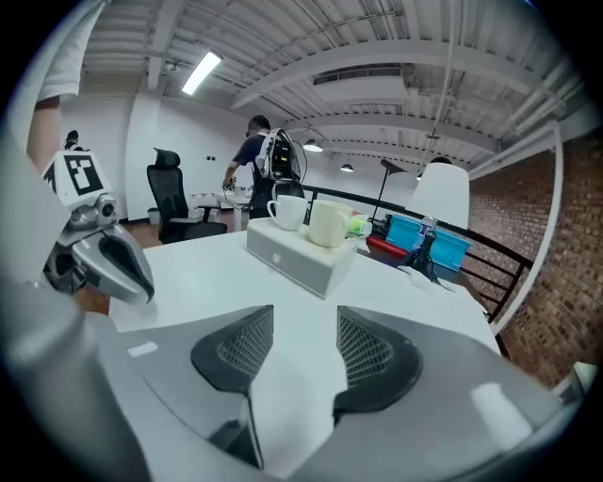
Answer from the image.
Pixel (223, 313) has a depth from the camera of 7 in.
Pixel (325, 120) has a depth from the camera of 127 in.
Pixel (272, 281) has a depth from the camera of 11 in.
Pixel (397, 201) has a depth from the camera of 175 in.
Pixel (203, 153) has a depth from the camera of 105 in.
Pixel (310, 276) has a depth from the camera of 10 in.
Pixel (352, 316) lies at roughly 4 in from the camera.
